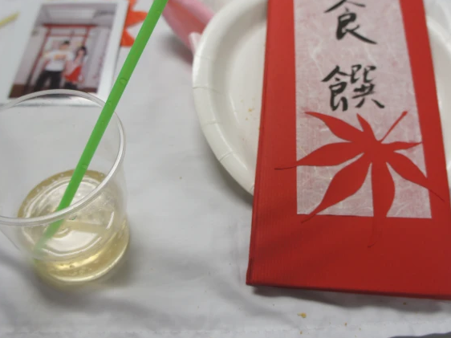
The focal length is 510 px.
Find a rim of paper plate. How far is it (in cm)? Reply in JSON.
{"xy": [212, 91], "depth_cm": 28.3}
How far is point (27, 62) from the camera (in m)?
0.342
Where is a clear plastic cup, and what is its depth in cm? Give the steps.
Position in the image: (39, 178)
Opposite edges: (6, 104), (100, 276)
Apparent size = √((100 - 6)² + (276 - 104)²) = 196 px
Physical size ≈ 9.7 cm
Depth = focal length · physical size / apparent size = 510 · 9.7 / 196 = 25.2 cm
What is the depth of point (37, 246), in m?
0.242
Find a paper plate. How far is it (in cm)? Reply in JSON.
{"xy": [244, 85], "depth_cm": 30.4}
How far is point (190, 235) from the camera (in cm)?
27.4
